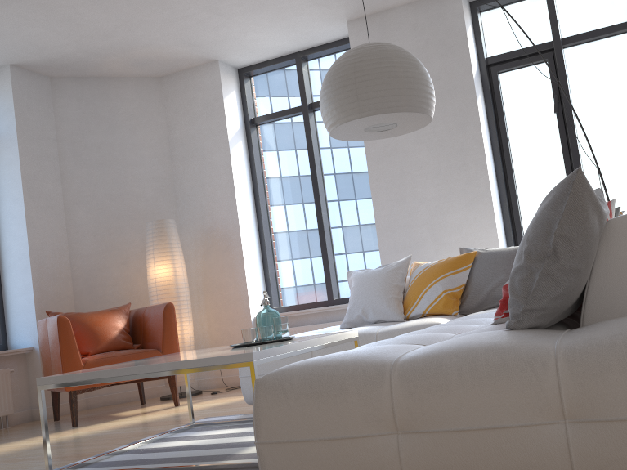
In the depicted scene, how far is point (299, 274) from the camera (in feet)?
22.6

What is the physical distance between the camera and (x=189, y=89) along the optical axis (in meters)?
6.93

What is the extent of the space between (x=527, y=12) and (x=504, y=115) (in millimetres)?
880

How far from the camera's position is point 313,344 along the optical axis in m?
3.25

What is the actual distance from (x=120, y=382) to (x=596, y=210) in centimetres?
415

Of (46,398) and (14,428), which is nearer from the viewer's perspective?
(14,428)

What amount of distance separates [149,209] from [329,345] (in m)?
3.88

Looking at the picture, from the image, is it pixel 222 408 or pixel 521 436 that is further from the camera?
pixel 222 408

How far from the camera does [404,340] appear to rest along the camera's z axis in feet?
7.89

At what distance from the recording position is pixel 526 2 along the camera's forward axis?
6.09m

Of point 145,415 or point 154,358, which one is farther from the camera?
point 145,415

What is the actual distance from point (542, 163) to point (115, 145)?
384 cm

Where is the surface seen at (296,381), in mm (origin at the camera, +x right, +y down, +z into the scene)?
(-46, 392, 1936)

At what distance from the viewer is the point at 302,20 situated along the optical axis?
6.15m

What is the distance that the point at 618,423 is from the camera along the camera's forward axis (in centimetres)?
157

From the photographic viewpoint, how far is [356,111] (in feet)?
11.5

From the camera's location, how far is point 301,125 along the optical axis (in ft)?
22.8

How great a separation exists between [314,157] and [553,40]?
7.55 feet

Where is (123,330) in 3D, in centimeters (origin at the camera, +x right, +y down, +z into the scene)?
(-148, 75, 573)

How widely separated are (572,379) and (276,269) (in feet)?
17.9

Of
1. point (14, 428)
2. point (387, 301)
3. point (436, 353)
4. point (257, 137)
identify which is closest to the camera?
point (436, 353)

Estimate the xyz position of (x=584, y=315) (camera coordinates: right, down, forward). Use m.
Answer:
(0.80, 0.24, 2.10)

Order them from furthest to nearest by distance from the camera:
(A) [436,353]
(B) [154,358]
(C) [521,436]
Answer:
(B) [154,358]
(A) [436,353]
(C) [521,436]
